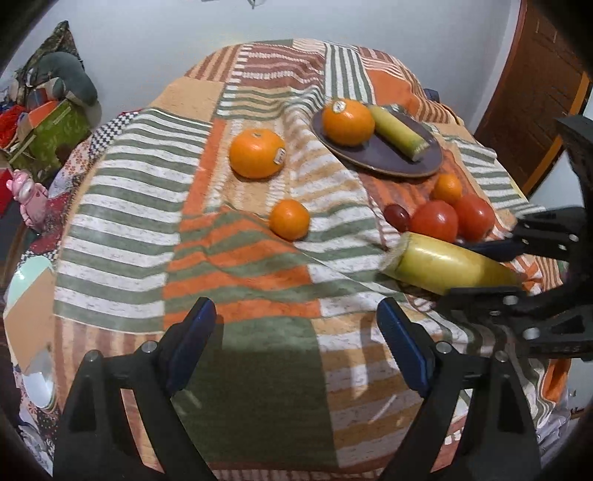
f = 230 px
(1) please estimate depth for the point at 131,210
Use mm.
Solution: 180 mm
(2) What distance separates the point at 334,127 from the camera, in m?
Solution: 0.247 m
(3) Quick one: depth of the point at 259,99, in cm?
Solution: 33.3 cm
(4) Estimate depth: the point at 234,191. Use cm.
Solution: 22.1 cm
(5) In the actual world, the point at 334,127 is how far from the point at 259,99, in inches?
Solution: 6.8 in
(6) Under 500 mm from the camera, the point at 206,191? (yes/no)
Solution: yes
